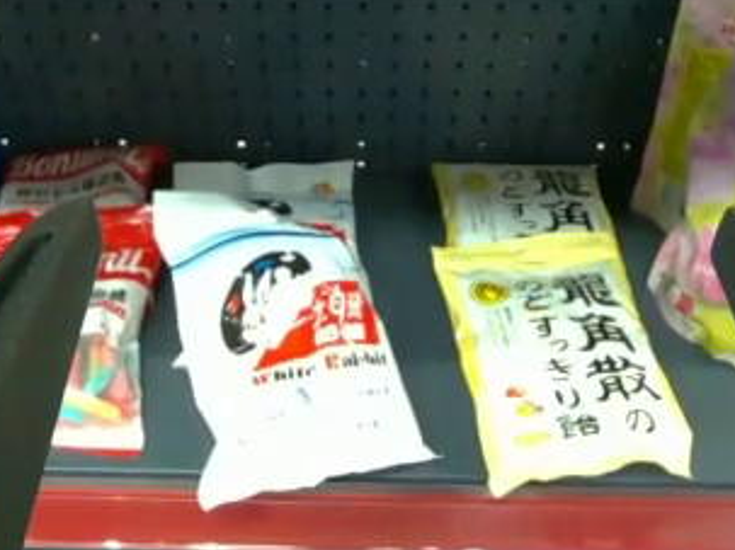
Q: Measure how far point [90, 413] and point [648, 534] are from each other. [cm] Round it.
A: 33 centimeters
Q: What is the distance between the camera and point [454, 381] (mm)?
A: 491 millimeters
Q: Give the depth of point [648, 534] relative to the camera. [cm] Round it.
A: 46 centimeters
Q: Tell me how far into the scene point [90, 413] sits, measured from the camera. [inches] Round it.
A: 18 inches
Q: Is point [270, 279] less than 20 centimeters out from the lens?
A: no
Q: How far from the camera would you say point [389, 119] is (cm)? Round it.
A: 60 centimeters
